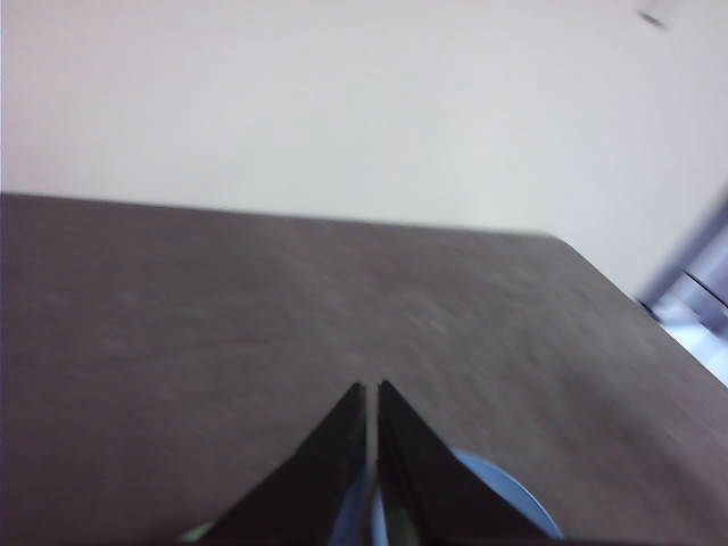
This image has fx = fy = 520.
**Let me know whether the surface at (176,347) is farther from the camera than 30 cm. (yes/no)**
yes

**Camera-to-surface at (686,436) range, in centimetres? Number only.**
77.4

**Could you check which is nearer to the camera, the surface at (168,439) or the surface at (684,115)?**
surface at (168,439)

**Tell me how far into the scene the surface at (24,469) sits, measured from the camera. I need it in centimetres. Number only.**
40.2

